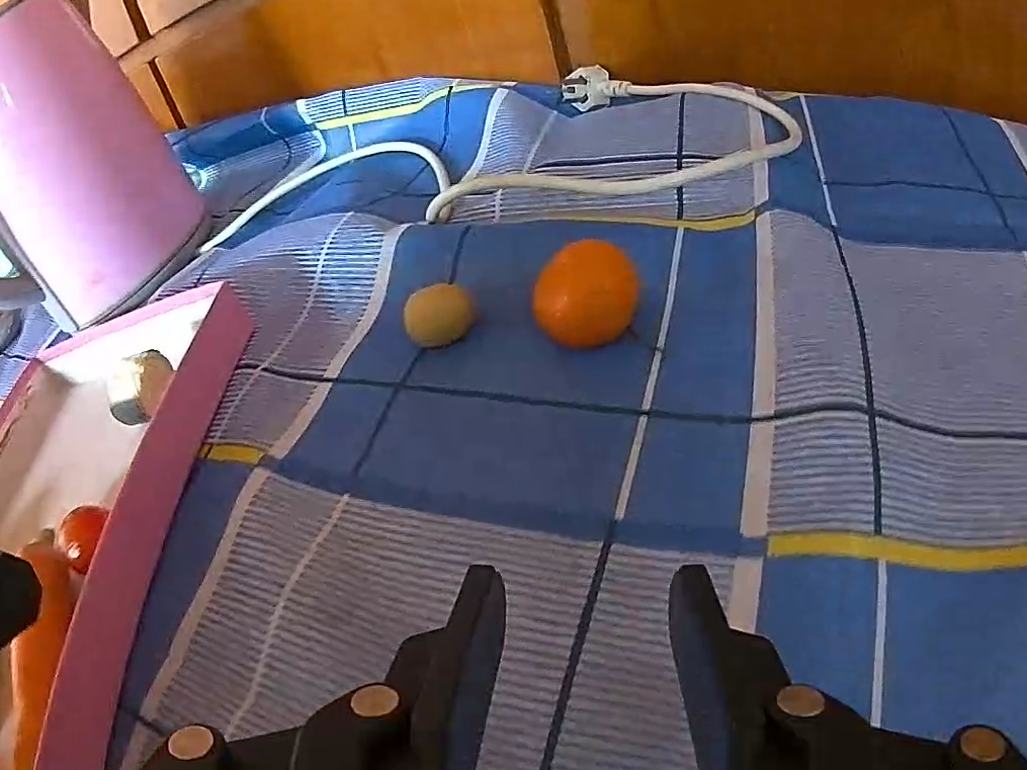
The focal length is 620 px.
Question: Would a line sliding down from the top of the photo reach the orange at pixel [585, 301] before the red tomato at pixel [79, 533]?
Answer: yes

Question: In a horizontally flipped copy of this photo, is the red tomato at pixel [79, 533] to the left or right of the small yellow-brown fruit at pixel [438, 315]?
Answer: right

Question: To put a marker next to the small yellow-brown fruit at pixel [438, 315] on the side farthest from the red tomato at pixel [79, 533], should it go on the right or left of the small yellow-brown fruit at pixel [438, 315] in the photo?
Answer: right

